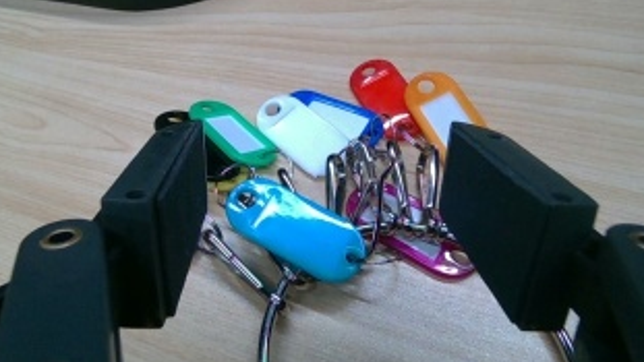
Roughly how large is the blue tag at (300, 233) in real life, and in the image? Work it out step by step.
Actual size: about 4.7 cm
Edge pixels: (231, 197), (359, 264)
Apparent size = sqrt((359 - 231)^2 + (264 - 197)^2) = 144 px
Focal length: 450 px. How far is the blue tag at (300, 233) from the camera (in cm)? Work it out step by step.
Depth = focal length * actual size / apparent size = 450 * 4.7 / 144 = 14.7 cm
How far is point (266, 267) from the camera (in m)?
0.153
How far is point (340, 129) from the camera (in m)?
0.186
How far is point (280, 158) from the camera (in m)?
0.184
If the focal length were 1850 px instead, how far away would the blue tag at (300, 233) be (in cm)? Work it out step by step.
Depth = focal length * actual size / apparent size = 1850 * 4.7 / 144 = 60.4 cm
